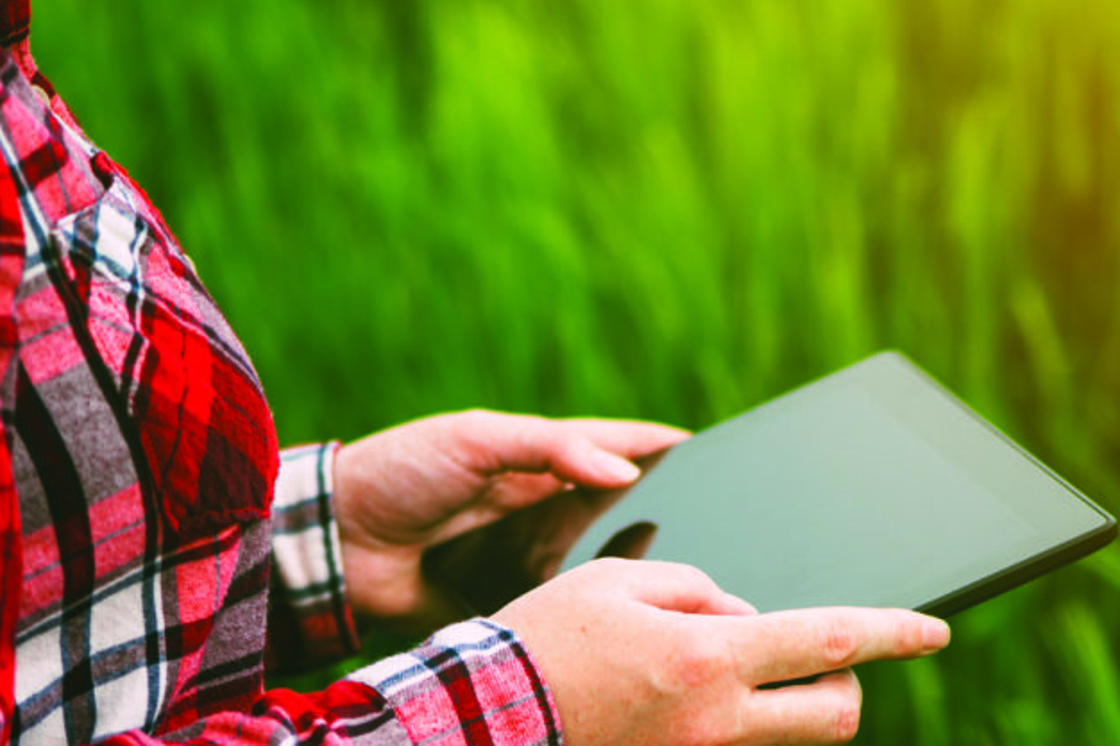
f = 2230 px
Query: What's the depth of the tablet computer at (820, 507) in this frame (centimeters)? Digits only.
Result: 95.7
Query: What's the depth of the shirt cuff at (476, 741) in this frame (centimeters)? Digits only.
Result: 75.2
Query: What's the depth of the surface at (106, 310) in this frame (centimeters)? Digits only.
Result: 71.0
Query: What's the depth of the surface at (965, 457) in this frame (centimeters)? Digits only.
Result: 95.7
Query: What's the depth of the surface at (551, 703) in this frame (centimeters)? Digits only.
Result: 76.8
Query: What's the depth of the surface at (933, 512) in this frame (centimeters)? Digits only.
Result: 93.8
